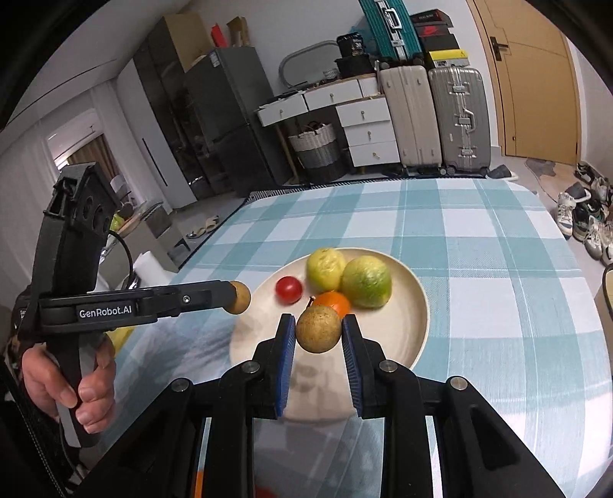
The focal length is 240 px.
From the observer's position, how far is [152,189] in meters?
2.909

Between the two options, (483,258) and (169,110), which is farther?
(169,110)

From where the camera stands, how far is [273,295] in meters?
0.294

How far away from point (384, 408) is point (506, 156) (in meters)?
2.506

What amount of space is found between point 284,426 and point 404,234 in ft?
0.975

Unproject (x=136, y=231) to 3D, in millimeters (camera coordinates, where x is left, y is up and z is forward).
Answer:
(1032, 193, 1045)

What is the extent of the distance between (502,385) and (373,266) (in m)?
0.177

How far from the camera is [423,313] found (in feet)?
0.658

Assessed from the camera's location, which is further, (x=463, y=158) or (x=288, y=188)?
(x=288, y=188)

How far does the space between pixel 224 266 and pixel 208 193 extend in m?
2.937

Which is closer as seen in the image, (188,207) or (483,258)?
(483,258)

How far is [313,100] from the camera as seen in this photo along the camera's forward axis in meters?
1.426

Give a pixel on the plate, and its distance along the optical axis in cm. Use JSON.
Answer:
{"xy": [406, 326], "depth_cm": 21.8}

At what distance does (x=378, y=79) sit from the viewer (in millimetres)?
1186

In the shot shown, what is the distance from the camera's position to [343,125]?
1.493 meters

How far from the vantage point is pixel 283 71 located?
66.79 inches

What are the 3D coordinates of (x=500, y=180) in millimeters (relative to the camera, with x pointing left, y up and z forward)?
(-392, 183, 367)

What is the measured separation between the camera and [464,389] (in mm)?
62
